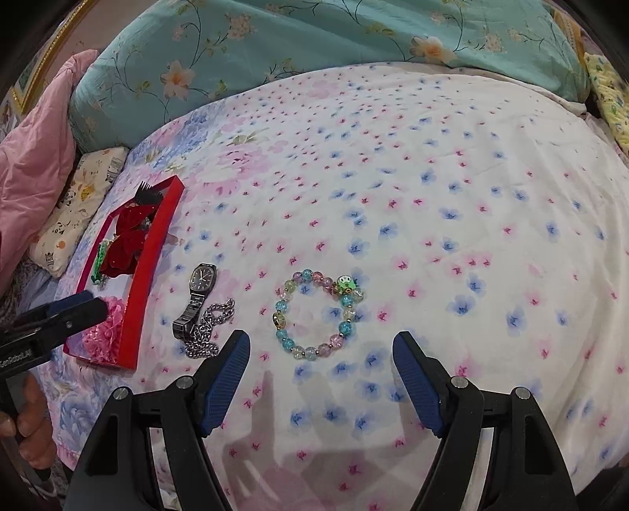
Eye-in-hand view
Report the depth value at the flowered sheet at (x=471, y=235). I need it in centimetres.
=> 14.9 centimetres.
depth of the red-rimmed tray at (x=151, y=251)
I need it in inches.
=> 9.8 inches.
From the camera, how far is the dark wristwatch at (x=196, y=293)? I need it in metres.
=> 0.227 metres.
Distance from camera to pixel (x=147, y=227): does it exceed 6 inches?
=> Yes.
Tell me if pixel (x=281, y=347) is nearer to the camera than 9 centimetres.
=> No.
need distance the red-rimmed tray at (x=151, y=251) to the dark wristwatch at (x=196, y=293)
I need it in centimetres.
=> 9.7 centimetres.
